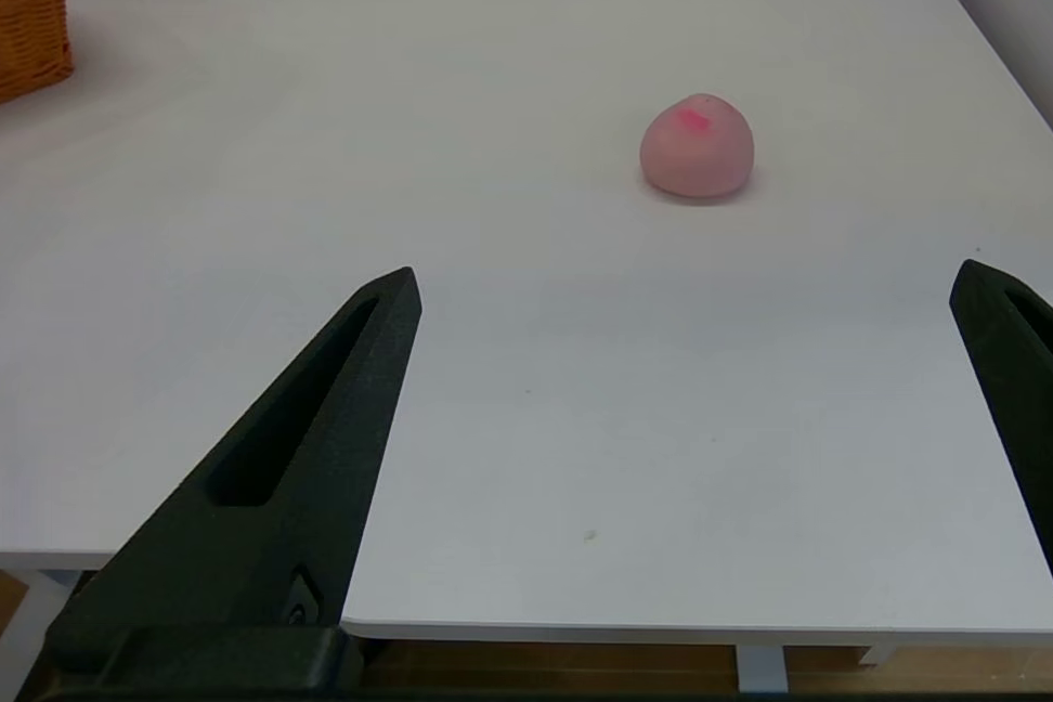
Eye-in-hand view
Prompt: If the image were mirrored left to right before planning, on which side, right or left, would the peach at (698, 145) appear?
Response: left

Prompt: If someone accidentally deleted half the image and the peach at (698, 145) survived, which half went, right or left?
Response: left

